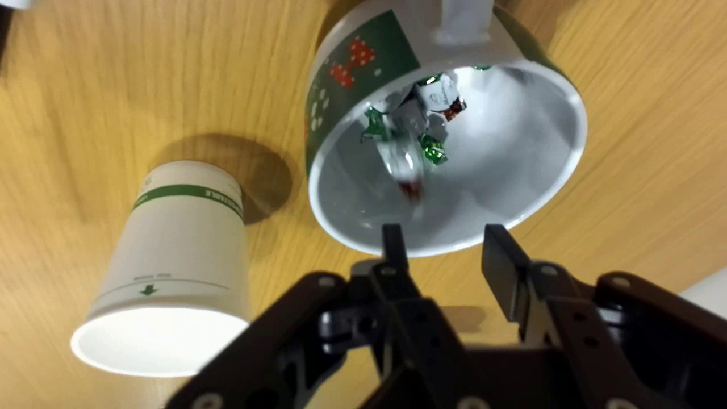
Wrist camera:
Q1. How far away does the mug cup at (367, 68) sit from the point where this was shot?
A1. 149 mm

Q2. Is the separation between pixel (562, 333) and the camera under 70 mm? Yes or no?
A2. No

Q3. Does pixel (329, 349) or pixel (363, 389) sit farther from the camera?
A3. Pixel (363, 389)

